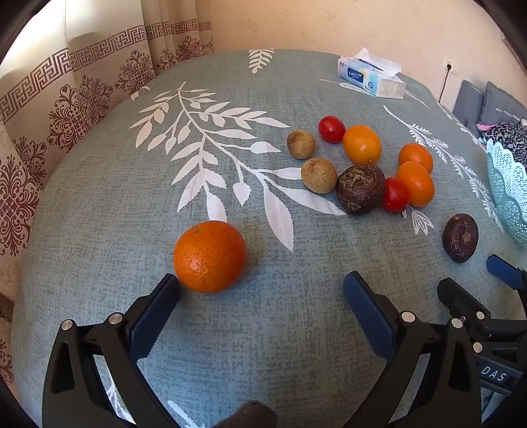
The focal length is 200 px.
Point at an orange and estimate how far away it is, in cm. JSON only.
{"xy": [211, 252], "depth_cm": 8.8}
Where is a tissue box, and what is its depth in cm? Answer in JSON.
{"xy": [365, 74], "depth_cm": 26.6}
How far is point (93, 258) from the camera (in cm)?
11.4
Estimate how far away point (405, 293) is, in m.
0.10
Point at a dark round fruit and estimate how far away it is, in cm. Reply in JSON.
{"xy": [361, 184], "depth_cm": 12.6}
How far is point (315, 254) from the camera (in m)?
0.12
